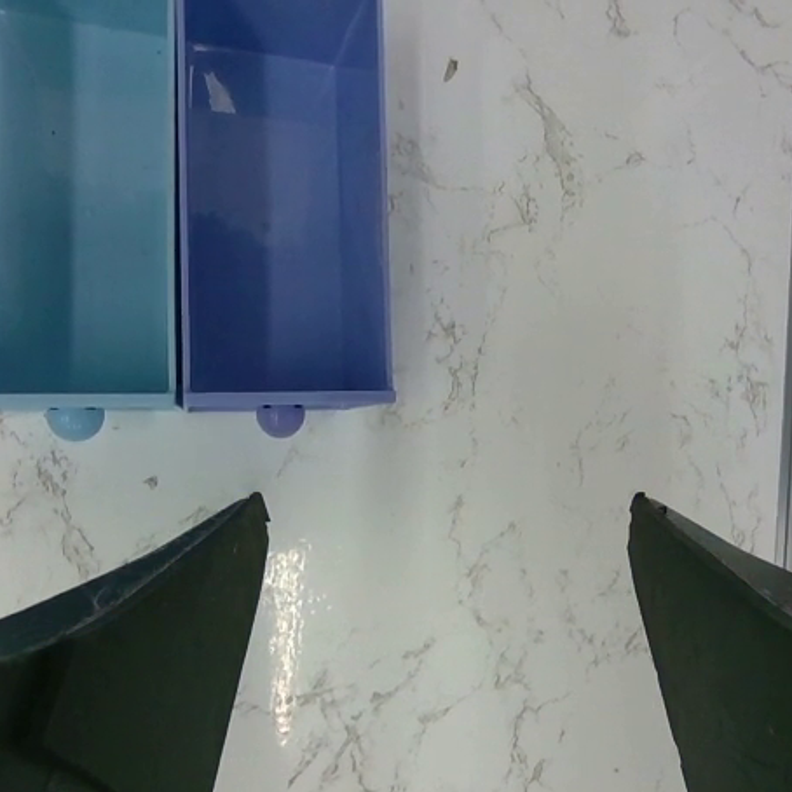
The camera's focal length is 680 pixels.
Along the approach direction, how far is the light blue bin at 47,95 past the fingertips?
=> 20.6cm.
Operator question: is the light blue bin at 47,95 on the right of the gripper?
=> No.
